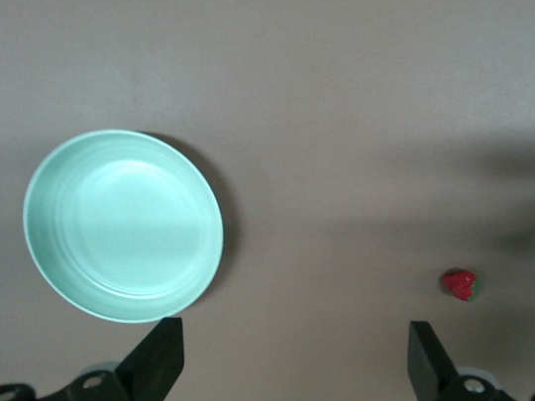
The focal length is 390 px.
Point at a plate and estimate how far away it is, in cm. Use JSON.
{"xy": [124, 221], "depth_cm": 40.1}
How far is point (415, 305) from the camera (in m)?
0.42
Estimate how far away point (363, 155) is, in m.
0.39
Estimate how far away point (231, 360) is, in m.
0.43
